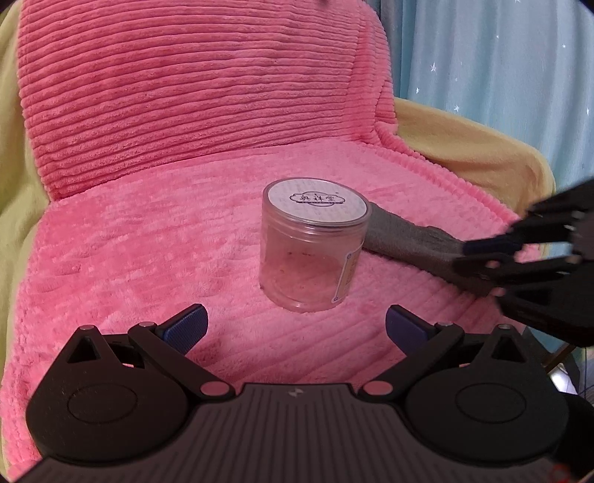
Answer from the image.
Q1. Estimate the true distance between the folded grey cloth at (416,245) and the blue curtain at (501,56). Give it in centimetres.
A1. My estimate is 59.5 cm.

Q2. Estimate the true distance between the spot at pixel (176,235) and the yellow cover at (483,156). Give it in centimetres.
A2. My estimate is 56.7 cm.

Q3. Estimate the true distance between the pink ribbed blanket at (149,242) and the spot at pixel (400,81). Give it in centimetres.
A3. My estimate is 69.6 cm.

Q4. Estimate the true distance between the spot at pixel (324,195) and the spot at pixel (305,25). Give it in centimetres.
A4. My estimate is 47.9 cm.

